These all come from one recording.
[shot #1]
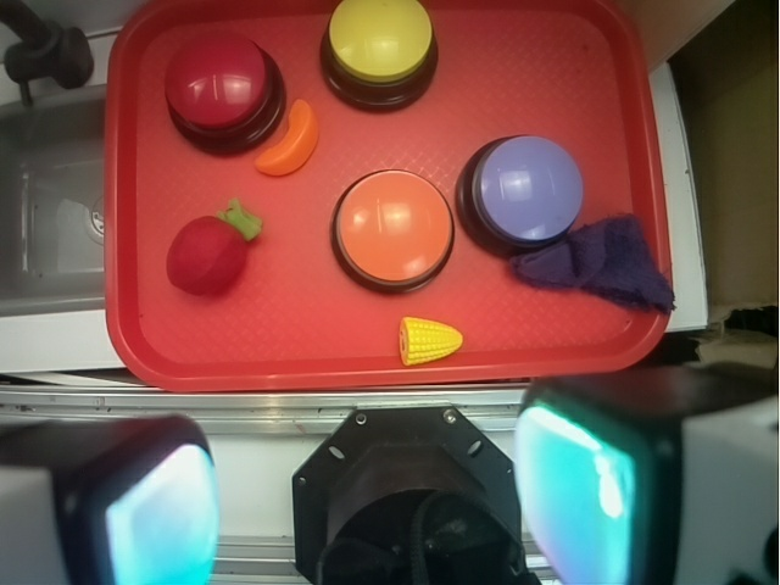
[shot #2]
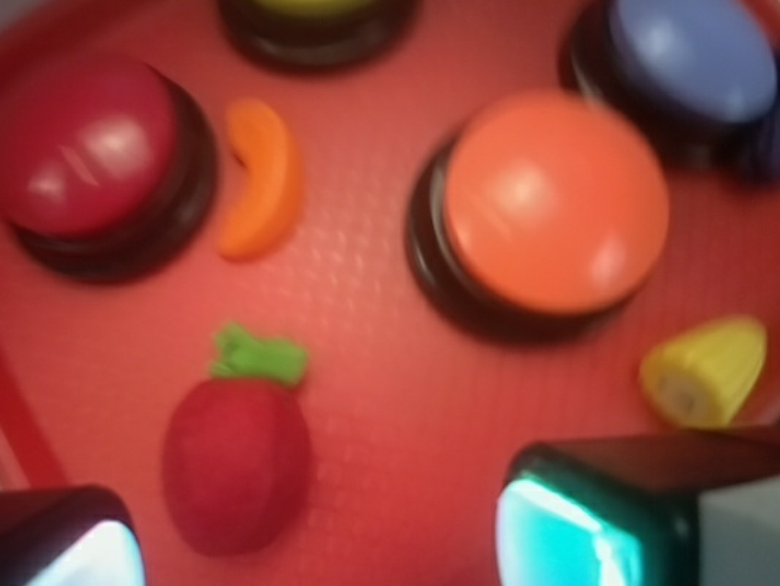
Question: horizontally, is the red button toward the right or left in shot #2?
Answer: Right.

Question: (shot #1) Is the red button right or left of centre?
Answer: Left.

